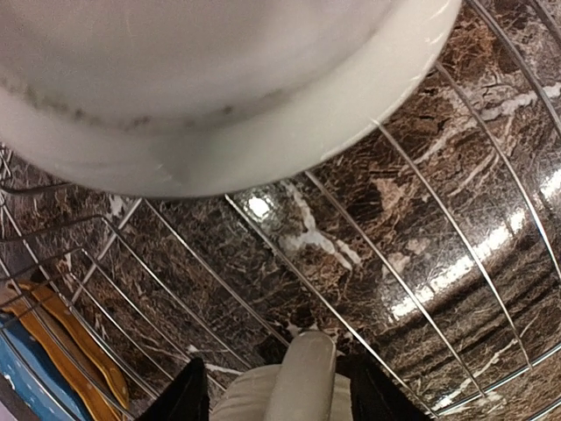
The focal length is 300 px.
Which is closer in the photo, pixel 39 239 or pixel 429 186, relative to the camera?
pixel 429 186

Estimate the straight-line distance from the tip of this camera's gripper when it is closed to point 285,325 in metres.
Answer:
0.069

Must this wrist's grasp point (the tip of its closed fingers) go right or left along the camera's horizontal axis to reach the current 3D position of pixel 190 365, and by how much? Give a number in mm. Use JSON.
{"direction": "left", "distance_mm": 28}

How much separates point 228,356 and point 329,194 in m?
0.126

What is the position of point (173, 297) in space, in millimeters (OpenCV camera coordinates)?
(-62, 54, 177)

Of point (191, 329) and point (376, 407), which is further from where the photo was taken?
point (191, 329)

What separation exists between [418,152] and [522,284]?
0.305ft

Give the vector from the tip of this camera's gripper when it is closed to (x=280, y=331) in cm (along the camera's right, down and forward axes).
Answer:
(0.2, 1.4, 7.0)

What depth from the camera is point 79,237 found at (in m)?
0.189

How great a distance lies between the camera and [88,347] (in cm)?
20.1

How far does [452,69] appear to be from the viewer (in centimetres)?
10.0

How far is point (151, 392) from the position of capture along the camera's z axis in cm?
22.9

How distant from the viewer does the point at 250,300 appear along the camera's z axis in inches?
6.35

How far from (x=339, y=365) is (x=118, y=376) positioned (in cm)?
19.8

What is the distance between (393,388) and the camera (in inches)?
2.66

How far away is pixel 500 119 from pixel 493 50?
31 millimetres

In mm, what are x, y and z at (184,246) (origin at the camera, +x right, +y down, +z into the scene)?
(-49, 20, 162)

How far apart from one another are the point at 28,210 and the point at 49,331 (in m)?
0.106

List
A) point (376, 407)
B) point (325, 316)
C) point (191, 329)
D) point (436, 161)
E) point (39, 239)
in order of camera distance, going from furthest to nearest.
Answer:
point (39, 239) → point (191, 329) → point (325, 316) → point (436, 161) → point (376, 407)

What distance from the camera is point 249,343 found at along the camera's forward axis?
172 mm

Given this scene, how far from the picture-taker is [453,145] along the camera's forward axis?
110 millimetres

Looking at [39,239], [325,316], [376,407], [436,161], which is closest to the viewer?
[376,407]

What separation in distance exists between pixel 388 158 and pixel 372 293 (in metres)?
0.066

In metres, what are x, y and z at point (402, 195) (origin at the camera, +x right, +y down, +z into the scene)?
(0.056, -0.007, 0.123)

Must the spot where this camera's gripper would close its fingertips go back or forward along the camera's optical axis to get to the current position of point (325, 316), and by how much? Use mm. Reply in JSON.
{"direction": "forward", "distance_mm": 59}

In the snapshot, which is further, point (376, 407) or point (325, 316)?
point (325, 316)

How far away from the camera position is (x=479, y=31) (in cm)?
9.1
